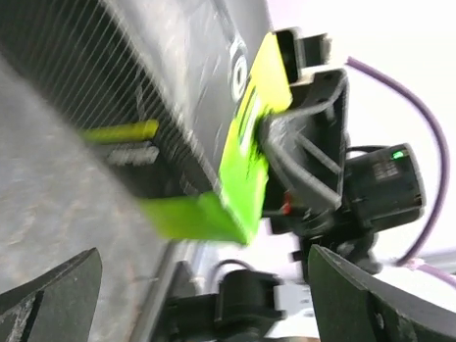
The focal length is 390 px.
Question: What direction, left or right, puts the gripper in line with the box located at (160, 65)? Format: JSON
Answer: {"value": "left"}

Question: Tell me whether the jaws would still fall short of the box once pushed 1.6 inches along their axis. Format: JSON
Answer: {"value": false}

